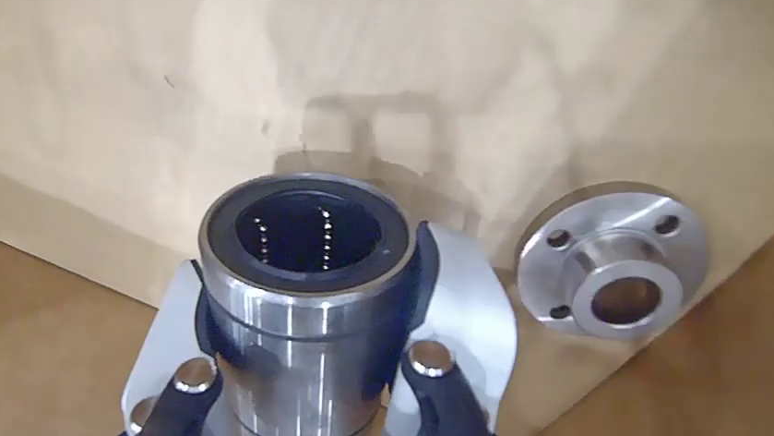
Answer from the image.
- If this photo were rotated 90 degrees clockwise, would the round steel flange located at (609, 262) end up above or below the cylinder located at (305, 260)?
Options: above | below
- below
- Which of the image's two halves, left or right, should you print if you want the round steel flange in the print?
Options: right | left
- right
